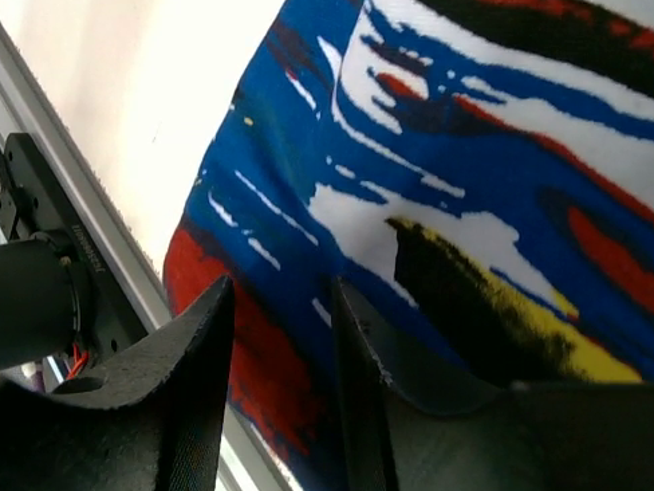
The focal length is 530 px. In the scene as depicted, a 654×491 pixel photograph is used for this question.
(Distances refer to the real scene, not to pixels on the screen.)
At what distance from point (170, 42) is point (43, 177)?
0.128 meters

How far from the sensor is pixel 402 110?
119mm

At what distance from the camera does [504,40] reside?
0.100m

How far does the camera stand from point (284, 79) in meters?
0.153

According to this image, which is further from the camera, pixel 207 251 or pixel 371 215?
pixel 207 251

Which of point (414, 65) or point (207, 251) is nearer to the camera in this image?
point (414, 65)

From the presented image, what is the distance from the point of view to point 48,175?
0.280 meters

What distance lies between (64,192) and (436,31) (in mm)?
238

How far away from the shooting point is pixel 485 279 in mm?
120

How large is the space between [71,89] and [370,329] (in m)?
0.231

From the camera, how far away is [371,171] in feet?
0.425

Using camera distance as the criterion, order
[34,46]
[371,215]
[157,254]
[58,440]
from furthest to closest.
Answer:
[34,46], [157,254], [371,215], [58,440]

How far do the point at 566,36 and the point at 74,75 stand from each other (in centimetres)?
24.1

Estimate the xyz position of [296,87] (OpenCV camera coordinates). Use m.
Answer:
(-0.009, -0.046, 0.151)

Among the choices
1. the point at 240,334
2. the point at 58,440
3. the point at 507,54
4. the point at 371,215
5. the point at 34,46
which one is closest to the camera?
the point at 58,440

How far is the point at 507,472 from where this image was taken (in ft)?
0.125

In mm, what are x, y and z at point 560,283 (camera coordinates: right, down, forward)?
(47, 8, 110)

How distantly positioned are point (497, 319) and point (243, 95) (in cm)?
10.1

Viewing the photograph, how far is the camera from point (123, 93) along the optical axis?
230 mm

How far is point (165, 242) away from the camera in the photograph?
0.745 feet

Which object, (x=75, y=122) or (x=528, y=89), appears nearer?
(x=528, y=89)

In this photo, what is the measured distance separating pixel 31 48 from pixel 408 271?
0.881 ft

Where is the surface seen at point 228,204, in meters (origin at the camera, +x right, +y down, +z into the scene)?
(-0.032, -0.013, 0.168)
